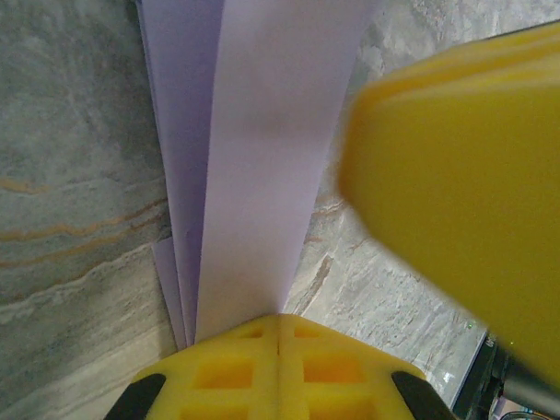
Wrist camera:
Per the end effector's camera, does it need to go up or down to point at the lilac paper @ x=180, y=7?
up
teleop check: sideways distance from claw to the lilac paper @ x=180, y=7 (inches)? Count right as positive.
-0.7
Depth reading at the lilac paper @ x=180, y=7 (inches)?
2.5
